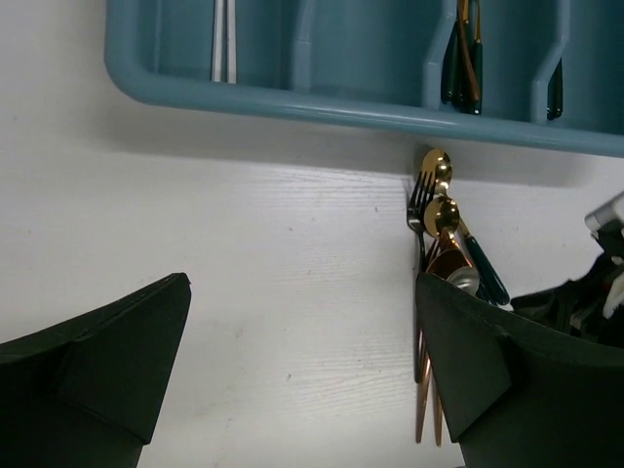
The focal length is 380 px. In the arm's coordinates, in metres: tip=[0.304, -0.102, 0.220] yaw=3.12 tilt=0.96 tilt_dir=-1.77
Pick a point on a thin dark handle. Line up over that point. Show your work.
Thin dark handle: pixel (492, 283)
Going straight down, the gripper lands at: (251, 268)
Offset right in the picture ≈ 0.251 m
Offset up in the picture ≈ -0.019 m
Picture right, in the arm's axes = (cos(yaw), sin(yaw)) = (cos(3.12), sin(3.12)) = (-1.000, 0.022)
Picture up, in the arm's axes = (-sin(yaw), cos(yaw)) = (-0.022, -1.000)
Move = offset right · picture right + offset up · picture up = 0.251 · (-1.000, 0.022) + (-0.019) · (-0.022, -1.000) = (-0.251, 0.025) m
New position = tip + move = (0.304, -0.102) + (-0.251, 0.025) = (0.053, -0.077) m
Distance to move = √((-0.251)² + 0.025²) = 0.252 m
Already lined up (within 0.02 m)? 0.252 ≥ 0.02, so no
